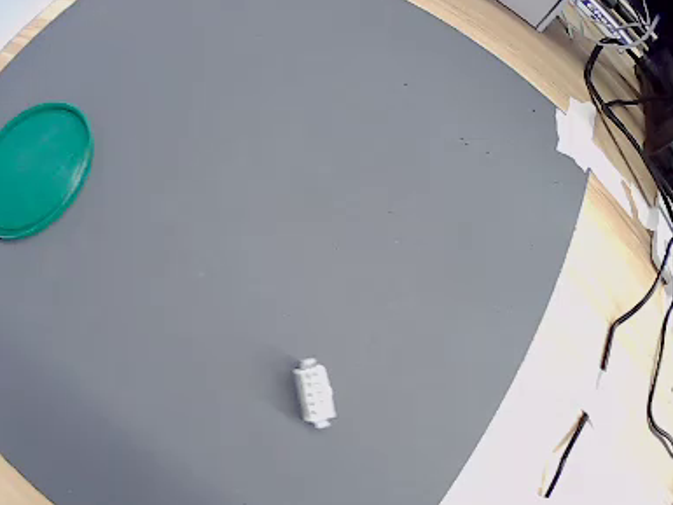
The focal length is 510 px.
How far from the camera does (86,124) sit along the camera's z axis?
23.1 centimetres

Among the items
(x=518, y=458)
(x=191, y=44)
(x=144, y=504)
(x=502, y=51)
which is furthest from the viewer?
(x=502, y=51)

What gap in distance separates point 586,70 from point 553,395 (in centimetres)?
28.6

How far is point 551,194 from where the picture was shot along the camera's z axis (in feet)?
0.907

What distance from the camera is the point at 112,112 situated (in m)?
0.241

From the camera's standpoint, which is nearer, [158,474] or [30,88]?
[158,474]

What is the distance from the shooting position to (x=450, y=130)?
27.2cm

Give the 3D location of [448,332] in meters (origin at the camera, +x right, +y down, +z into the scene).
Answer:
(0.057, 0.039, 0.242)

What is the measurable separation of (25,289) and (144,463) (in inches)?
4.32

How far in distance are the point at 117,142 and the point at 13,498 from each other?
0.207 metres

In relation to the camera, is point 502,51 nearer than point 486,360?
No

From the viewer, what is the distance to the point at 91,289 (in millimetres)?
217

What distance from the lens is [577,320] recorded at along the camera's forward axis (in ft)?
0.851

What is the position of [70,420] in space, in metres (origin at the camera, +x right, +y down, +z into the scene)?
(-0.128, 0.078, 0.200)

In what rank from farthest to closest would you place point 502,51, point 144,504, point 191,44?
point 502,51 → point 191,44 → point 144,504

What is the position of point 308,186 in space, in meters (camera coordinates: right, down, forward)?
(-0.013, -0.033, 0.247)

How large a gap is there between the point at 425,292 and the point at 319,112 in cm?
11.1

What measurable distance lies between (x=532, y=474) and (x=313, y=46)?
0.282 metres

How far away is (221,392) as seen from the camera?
0.217 metres

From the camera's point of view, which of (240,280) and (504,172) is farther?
(504,172)

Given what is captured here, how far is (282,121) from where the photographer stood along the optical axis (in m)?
0.254

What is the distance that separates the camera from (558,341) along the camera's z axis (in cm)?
25.3

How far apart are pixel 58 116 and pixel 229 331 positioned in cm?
16.4
